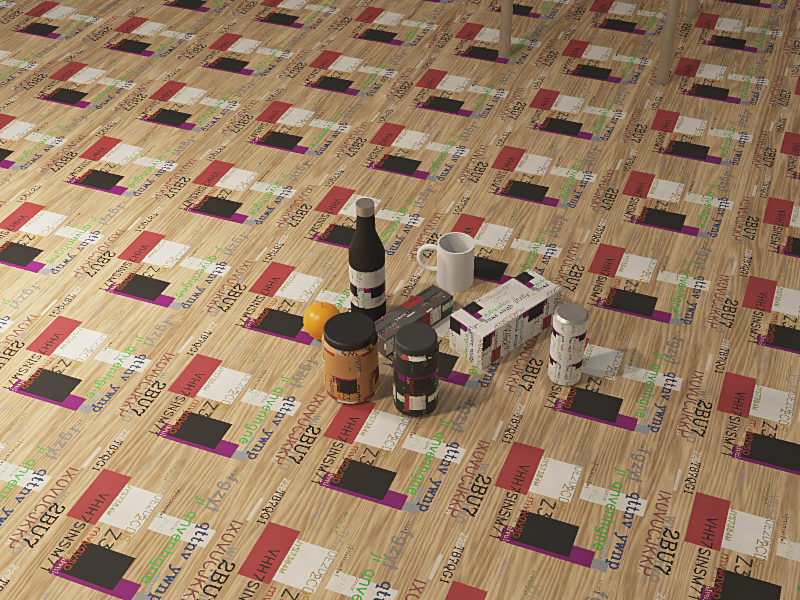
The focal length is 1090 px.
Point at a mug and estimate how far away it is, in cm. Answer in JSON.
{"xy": [452, 261], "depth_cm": 188.6}
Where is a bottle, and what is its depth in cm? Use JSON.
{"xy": [367, 264], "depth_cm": 177.2}
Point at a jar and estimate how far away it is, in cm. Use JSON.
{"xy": [416, 369], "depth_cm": 161.7}
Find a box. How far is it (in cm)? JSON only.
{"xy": [413, 310], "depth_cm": 182.6}
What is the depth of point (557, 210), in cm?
212.2
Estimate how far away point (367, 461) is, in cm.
161.5
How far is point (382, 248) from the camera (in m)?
1.781
